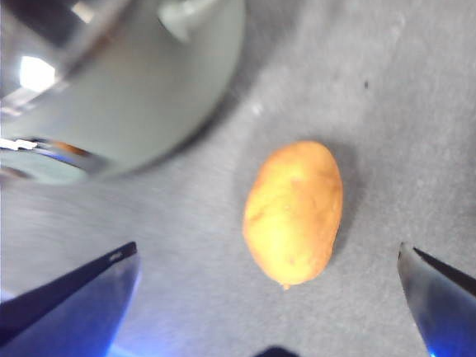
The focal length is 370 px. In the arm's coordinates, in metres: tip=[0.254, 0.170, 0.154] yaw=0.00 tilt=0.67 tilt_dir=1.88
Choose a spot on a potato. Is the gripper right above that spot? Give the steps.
Potato: at (294, 209)
Where the gripper would land: (304, 264)
Offset right in the image: about -0.005 m
Offset up in the image: about 0.032 m
Image right, in the arm's axes = (cos(yaw), sin(yaw)) = (cos(0.00), sin(0.00)) = (1.000, 0.000)
Image up, in the arm's axes = (-sin(yaw), cos(yaw)) = (0.000, 1.000)
Move = offset right * image right + offset up * image up = -0.005 * (1.000, 0.000) + 0.032 * (0.000, 1.000) = (-0.005, 0.032) m
New position = tip + move = (0.254, 0.170) + (-0.005, 0.032) = (0.249, 0.202) m
Length of the move = sqrt((-0.005)^2 + 0.032^2) = 0.032 m
Lined up (within 0.02 m)? 0.032 >= 0.02, so no
